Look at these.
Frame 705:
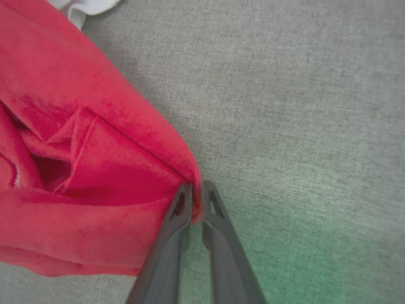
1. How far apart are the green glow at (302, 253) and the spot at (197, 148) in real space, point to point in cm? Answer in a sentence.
A straight line from the green glow at (302, 253) to the spot at (197, 148) would be 7.4 cm long.
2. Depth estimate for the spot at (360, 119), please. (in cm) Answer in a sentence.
The image puts the spot at (360, 119) at a depth of 10.4 cm.
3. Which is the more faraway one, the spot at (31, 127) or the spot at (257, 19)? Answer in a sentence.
Comparing the spot at (257, 19) and the spot at (31, 127), the more distant object is the spot at (257, 19).
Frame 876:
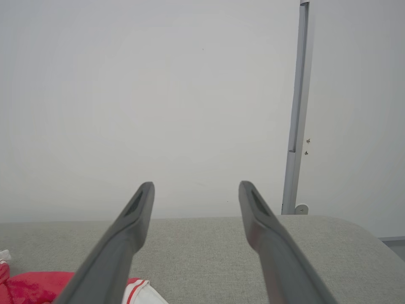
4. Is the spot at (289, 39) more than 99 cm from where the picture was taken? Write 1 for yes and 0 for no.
0
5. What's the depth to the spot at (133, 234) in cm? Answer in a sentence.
From the lens, the spot at (133, 234) is about 7.6 cm away.
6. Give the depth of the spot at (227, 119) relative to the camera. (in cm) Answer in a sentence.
In this image, the depth of the spot at (227, 119) is roughly 57.9 cm.
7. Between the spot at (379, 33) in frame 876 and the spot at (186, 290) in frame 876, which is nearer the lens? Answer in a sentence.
Out of the spot at (186, 290) in frame 876 and the spot at (379, 33) in frame 876, closest to the camera is the spot at (186, 290) in frame 876.
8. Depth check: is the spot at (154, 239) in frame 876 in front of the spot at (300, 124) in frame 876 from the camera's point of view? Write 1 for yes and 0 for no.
1
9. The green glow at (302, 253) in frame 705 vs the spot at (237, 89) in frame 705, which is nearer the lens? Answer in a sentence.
Between the green glow at (302, 253) in frame 705 and the spot at (237, 89) in frame 705, the one closer to the camera is the green glow at (302, 253) in frame 705.
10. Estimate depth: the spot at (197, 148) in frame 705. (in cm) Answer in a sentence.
The range from the camera to the spot at (197, 148) in frame 705 is 11.4 cm.
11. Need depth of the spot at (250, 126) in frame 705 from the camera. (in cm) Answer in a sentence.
The spot at (250, 126) in frame 705 has a depth from the camera of 11.2 cm.
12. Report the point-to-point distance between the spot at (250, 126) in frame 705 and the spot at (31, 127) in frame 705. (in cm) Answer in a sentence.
The distance of the spot at (250, 126) in frame 705 from the spot at (31, 127) in frame 705 is about 11.1 cm.
